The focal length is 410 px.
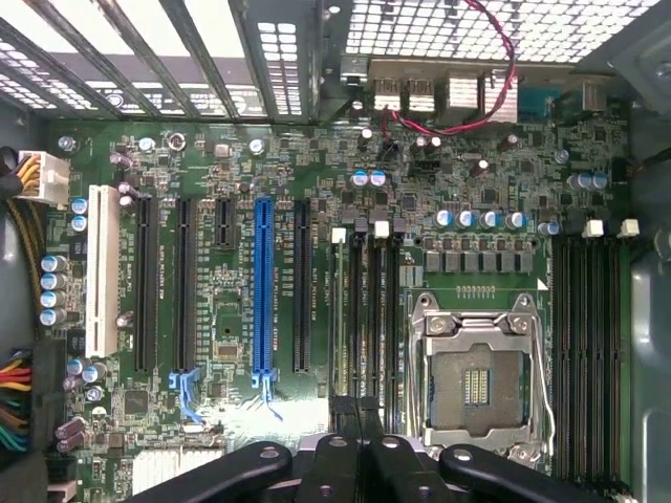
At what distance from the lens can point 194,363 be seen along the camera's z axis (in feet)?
0.715

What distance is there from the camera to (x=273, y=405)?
22.0 centimetres

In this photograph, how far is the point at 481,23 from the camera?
0.163m

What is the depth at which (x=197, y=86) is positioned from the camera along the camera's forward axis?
18.2 cm

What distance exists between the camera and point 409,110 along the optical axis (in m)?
0.214

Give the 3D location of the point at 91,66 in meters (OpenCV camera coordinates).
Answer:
(-0.097, -0.076, 0.163)

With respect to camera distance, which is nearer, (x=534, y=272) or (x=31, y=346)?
(x=31, y=346)

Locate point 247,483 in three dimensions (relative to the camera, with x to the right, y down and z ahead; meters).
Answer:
(-0.018, 0.046, 0.083)

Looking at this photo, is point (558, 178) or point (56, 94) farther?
point (558, 178)

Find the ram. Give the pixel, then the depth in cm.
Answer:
(341, 314), 22.2 cm

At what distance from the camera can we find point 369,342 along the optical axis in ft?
0.729

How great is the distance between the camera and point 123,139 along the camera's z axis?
21.9cm

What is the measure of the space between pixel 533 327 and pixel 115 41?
0.234 metres

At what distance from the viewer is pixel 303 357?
21.9 cm

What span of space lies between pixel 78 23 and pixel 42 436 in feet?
0.598

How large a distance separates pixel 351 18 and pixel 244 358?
16.9 cm

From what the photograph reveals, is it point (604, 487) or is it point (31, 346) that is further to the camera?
point (604, 487)

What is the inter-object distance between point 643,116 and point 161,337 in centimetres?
28.8
